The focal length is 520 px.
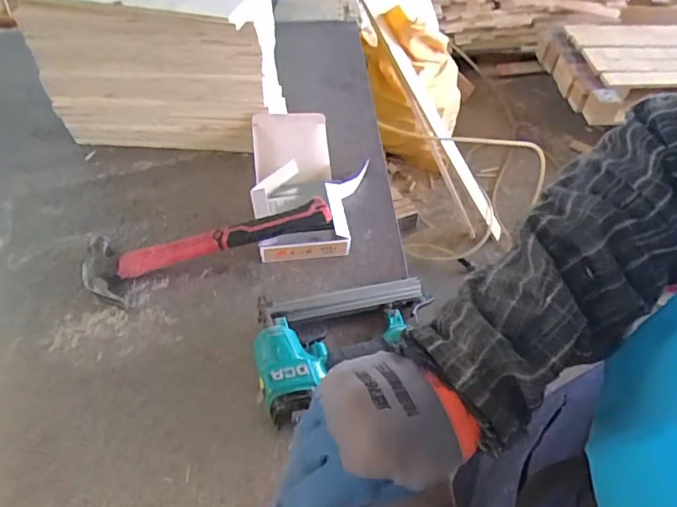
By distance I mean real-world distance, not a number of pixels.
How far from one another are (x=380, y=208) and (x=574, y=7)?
2.266 meters

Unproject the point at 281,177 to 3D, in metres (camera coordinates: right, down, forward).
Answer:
(-0.085, -0.115, 0.787)

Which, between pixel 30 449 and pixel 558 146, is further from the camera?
pixel 558 146

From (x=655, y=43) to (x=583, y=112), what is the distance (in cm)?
60.1

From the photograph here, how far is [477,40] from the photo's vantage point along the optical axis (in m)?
2.449

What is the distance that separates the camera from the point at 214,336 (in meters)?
0.642

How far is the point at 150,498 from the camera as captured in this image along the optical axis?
0.528 m

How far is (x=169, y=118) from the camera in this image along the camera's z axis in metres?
0.868

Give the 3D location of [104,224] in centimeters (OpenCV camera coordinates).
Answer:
(-34.7, -4.3, 77.7)

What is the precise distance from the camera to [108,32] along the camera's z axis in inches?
30.37

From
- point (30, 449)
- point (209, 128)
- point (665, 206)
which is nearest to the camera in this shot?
point (665, 206)

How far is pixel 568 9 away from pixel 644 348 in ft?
8.664

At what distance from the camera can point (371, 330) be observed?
0.664m

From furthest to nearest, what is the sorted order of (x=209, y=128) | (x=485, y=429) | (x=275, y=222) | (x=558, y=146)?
1. (x=558, y=146)
2. (x=209, y=128)
3. (x=275, y=222)
4. (x=485, y=429)

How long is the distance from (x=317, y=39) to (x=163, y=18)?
55.9cm

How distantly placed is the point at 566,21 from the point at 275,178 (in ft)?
7.524

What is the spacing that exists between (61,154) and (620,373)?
0.906 metres

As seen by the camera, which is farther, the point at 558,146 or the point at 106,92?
the point at 558,146

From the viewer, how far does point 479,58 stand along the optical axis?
2.455 metres

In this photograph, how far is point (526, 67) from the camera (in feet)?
8.223

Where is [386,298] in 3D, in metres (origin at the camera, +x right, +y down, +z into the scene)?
(0.061, 0.058, 0.665)

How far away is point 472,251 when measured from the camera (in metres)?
1.733

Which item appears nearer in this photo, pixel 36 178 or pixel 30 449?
pixel 30 449
